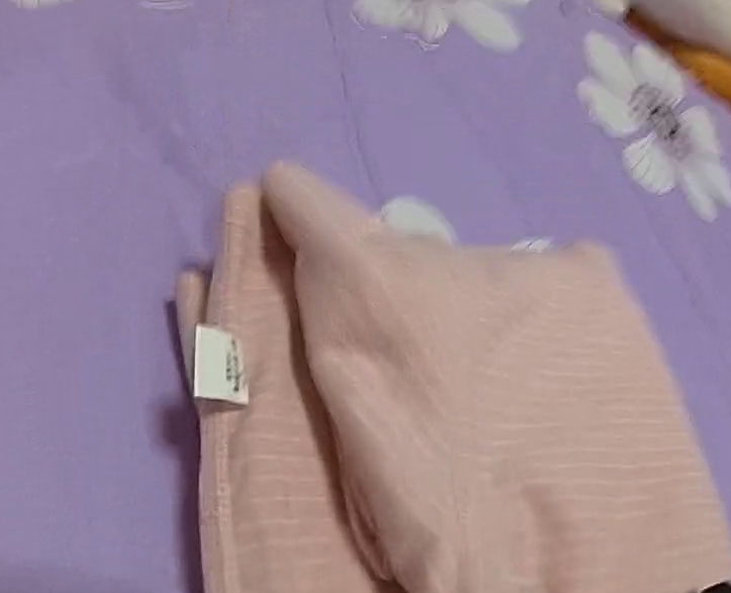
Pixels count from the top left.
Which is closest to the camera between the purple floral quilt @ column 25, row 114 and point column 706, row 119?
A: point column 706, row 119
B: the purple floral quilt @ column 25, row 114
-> B
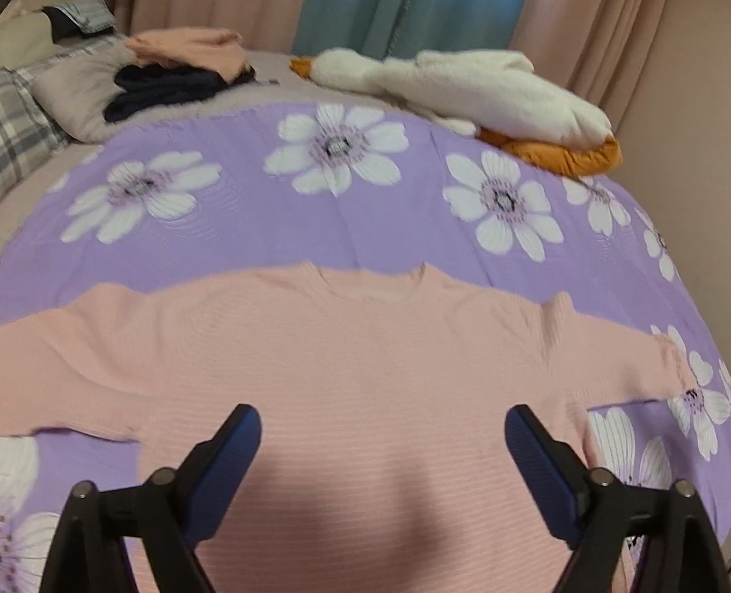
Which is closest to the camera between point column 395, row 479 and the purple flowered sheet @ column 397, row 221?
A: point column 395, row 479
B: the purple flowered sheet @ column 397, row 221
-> A
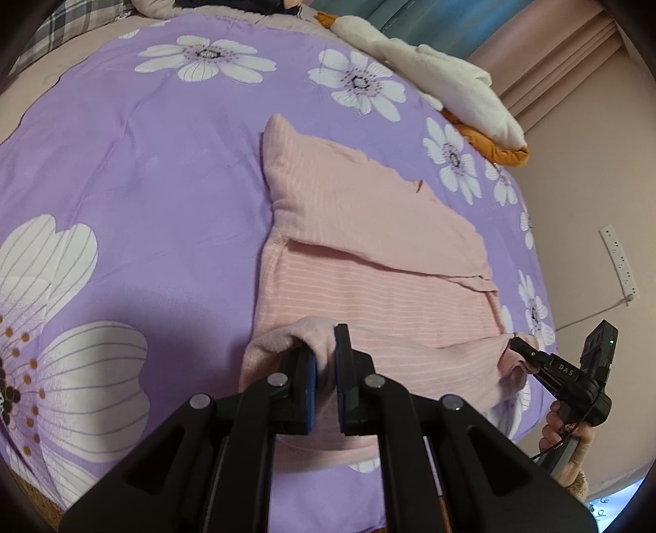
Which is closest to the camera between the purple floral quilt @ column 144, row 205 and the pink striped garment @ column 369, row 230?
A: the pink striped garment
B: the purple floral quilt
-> B
